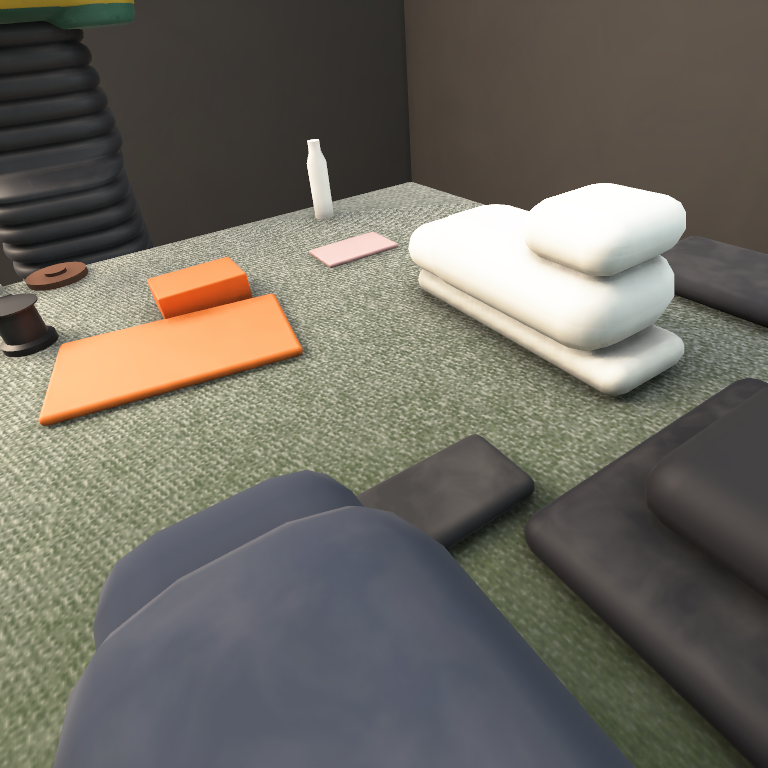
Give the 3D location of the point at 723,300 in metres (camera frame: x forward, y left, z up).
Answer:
(0.592, -0.419, 0.103)

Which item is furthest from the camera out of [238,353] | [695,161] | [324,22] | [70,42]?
[324,22]

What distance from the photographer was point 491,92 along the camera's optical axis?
2.413 meters

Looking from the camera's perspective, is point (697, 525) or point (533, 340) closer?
point (697, 525)

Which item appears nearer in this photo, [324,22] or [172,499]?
[172,499]

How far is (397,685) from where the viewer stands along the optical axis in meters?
0.146

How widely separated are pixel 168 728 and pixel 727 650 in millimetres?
285

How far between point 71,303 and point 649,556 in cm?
87.1

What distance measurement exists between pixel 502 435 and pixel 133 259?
2.672 ft

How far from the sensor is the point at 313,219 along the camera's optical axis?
1037 mm

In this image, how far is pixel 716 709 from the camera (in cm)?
25.1

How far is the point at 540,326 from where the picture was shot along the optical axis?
0.509 metres

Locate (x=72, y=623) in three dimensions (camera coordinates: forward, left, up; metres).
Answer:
(0.345, 0.224, -0.172)

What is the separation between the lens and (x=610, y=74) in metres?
1.885

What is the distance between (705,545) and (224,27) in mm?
2893

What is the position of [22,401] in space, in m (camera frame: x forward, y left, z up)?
(0.574, 0.433, -0.021)

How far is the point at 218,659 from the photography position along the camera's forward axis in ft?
0.512

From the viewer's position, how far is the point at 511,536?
1.223 ft

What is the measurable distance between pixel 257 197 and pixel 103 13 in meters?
1.921

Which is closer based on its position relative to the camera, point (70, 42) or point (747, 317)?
point (747, 317)

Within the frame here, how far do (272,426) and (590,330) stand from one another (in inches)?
13.09

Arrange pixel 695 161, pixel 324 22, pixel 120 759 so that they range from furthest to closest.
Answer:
pixel 324 22
pixel 695 161
pixel 120 759

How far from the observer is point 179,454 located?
18.81 inches
